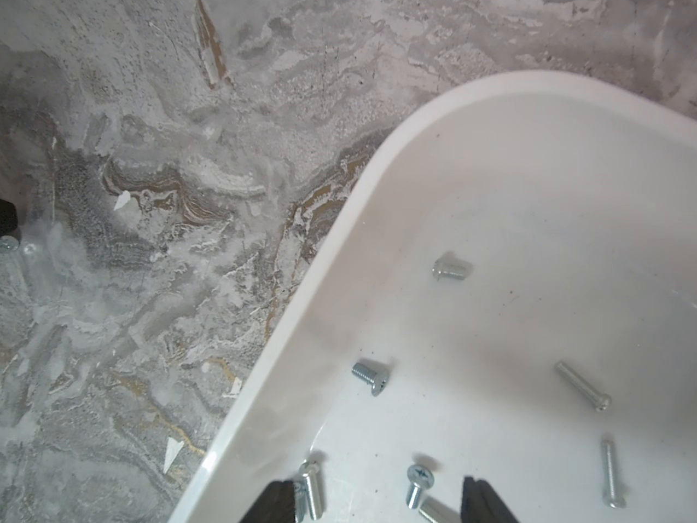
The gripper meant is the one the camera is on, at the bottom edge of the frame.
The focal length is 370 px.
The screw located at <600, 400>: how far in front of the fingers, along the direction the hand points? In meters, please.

0.054

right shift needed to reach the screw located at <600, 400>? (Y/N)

Y

